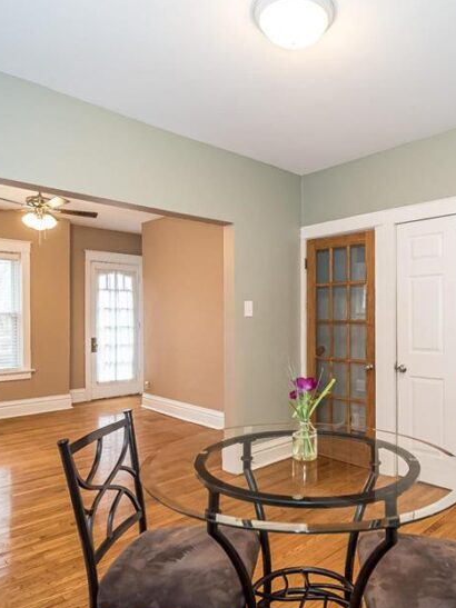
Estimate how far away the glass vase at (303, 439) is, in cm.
182.4
